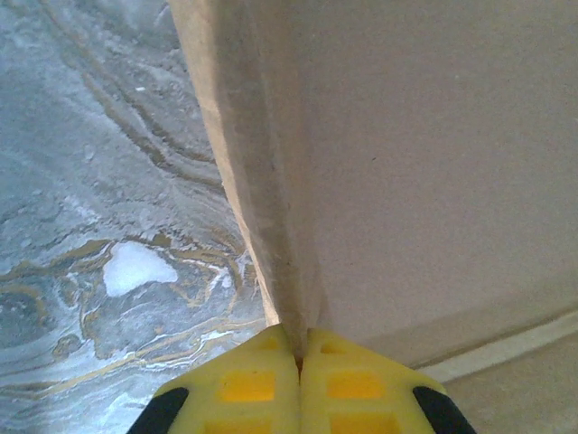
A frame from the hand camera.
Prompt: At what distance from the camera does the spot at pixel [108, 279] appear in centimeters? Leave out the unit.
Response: 10.9

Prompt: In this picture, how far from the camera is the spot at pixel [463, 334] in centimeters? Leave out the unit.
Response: 15.8

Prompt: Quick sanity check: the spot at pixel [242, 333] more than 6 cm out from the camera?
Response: Yes

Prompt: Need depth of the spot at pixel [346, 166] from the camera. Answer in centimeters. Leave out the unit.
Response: 11.7

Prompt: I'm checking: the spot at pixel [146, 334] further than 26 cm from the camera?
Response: No

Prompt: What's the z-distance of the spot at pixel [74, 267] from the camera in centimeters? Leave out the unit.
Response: 10.5

